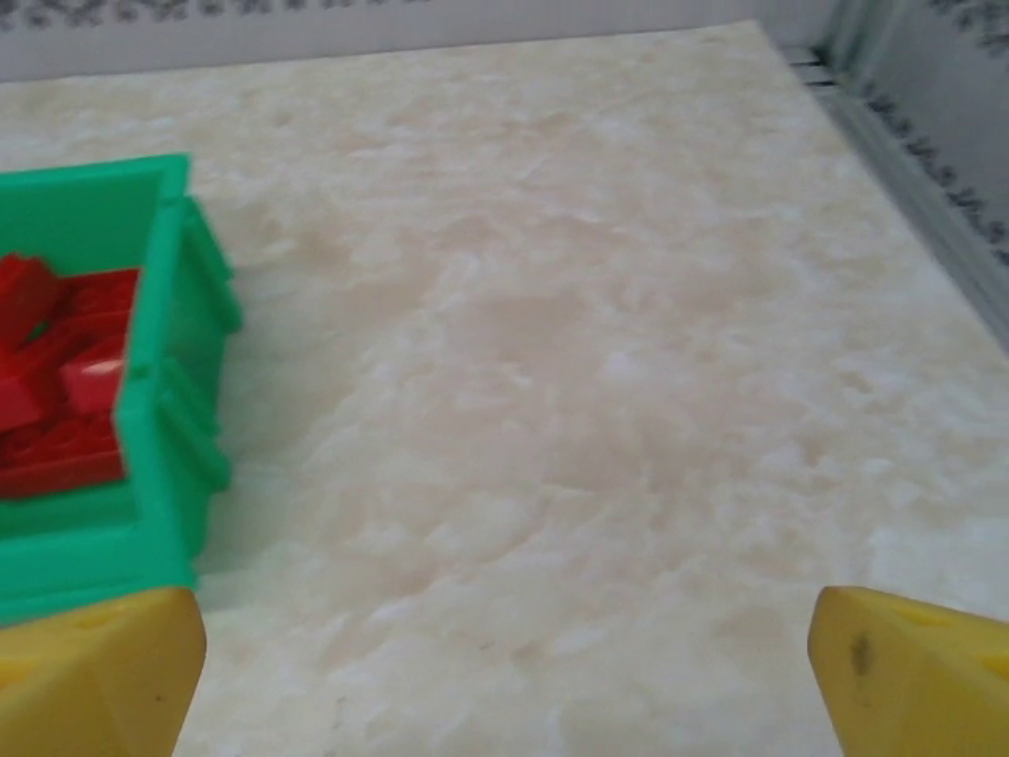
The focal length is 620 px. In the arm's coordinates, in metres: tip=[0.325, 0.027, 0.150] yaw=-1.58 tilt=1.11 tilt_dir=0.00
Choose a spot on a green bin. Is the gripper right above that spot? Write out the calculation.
Green bin: at (160, 396)
Where the gripper would land: (521, 749)
Offset right in the image: about -0.116 m
Offset up in the image: about 0.093 m
Image right, in the arm's axes = (cos(yaw), sin(yaw)) = (cos(-1.58), sin(-1.58)) = (-0.009, -1.000)
Image up, in the arm's axes = (-sin(yaw), cos(yaw)) = (1.000, -0.009)
Move = offset right * image right + offset up * image up = -0.116 * (-0.009, -1.000) + 0.093 * (1.000, -0.009) = (0.094, 0.115) m
Goal = tip + move = (0.325, 0.027) + (0.094, 0.115) = (0.419, 0.142) m
Length of the move = sqrt(0.094^2 + 0.115^2) = 0.149 m
Lined up (within 0.02 m)? 0.149 >= 0.02, so no
